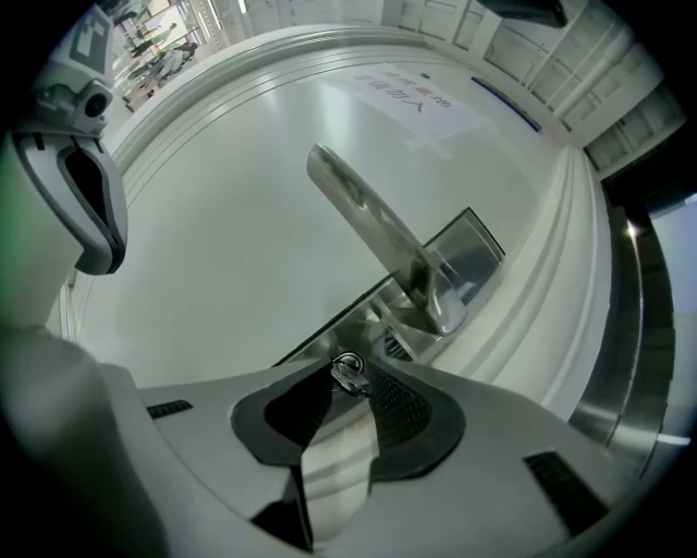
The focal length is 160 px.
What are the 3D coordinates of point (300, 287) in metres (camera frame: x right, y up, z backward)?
(-0.046, -0.008, -0.143)

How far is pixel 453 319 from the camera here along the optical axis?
0.079 meters

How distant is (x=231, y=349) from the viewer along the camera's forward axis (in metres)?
0.132

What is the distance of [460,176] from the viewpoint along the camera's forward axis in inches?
6.47

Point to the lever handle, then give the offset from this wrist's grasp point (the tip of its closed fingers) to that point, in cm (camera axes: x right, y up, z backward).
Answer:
(376,235), offset (2.0, 7.5, 2.3)

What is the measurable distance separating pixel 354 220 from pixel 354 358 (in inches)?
3.95

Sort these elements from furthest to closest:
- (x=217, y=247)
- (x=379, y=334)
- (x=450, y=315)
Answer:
1. (x=217, y=247)
2. (x=379, y=334)
3. (x=450, y=315)

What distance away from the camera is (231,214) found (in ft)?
0.503

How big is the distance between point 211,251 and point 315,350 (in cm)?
15.4

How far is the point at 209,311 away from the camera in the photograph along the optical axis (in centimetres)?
13.7

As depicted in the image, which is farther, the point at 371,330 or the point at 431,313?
the point at 371,330

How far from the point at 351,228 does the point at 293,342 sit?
0.117 metres

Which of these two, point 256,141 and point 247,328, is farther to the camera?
point 256,141

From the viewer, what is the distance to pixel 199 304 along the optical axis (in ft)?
0.451

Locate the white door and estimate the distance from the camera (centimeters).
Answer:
[218,240], 14.9 centimeters

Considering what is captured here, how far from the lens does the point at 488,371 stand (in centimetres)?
9.8

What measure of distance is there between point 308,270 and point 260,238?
0.062 metres

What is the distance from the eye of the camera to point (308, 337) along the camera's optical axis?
0.136 metres

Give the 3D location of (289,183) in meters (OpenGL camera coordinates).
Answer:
(-0.069, 0.104, -0.160)
